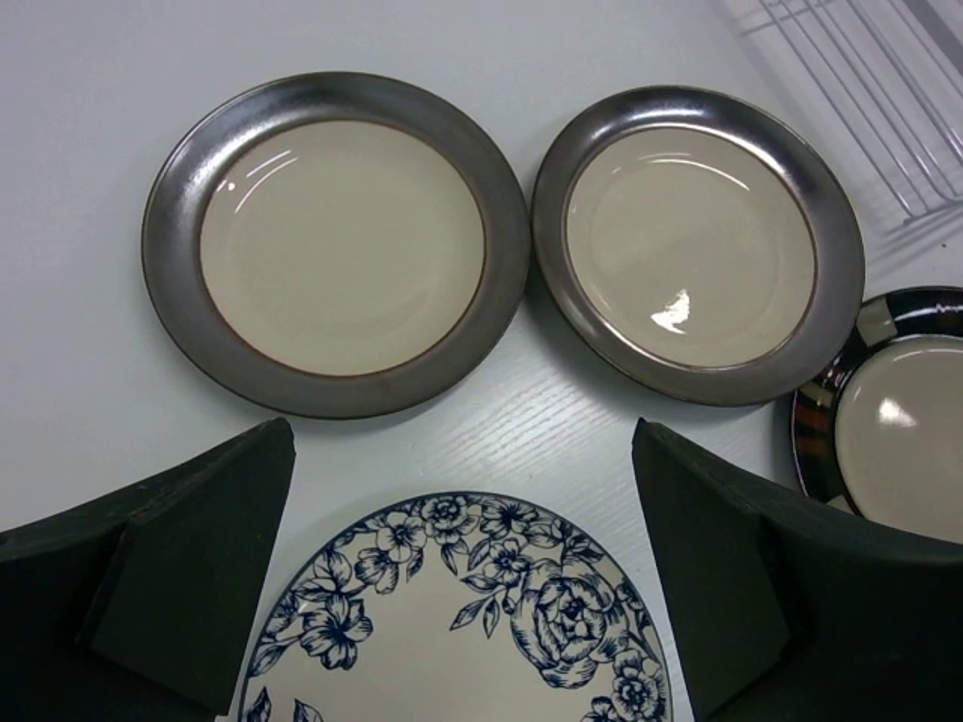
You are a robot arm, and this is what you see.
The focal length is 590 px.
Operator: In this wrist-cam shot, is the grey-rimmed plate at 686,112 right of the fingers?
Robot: yep
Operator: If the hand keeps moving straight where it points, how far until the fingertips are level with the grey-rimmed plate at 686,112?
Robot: 310 mm
